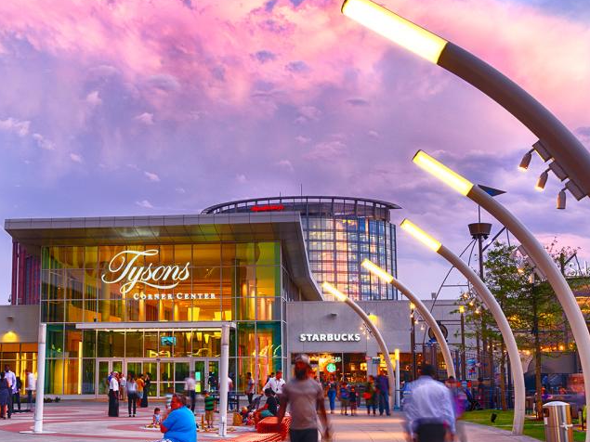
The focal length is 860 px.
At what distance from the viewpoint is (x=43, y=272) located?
54.3 metres

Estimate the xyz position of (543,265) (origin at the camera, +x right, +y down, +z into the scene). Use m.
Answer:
(4.37, 0.80, 15.93)

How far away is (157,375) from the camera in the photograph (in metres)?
52.5

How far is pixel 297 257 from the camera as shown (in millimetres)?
60817

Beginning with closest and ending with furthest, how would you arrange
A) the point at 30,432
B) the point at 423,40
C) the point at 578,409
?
the point at 423,40 → the point at 30,432 → the point at 578,409

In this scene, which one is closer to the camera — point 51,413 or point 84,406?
point 51,413

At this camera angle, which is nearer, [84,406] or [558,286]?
[558,286]

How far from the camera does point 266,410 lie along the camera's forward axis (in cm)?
2617

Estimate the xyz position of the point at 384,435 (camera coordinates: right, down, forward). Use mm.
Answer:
(2375, 5776, 23391)

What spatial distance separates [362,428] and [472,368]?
36665 millimetres

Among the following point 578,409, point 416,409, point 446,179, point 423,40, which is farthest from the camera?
point 578,409

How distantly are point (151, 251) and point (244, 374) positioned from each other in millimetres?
9820

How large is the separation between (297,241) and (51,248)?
16.0m

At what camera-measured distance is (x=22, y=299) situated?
76845 mm

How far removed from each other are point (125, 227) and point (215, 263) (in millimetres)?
6152

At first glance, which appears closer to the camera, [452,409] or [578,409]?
[452,409]

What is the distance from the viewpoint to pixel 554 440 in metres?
17.0

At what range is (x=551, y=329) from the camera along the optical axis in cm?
3779

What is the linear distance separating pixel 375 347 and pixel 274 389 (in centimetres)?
2875

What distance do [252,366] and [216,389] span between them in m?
4.42

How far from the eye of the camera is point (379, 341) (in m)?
40.9

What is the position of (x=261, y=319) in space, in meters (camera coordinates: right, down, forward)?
(-2.07, 6.11, 53.25)

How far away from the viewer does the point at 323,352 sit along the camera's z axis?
2244 inches
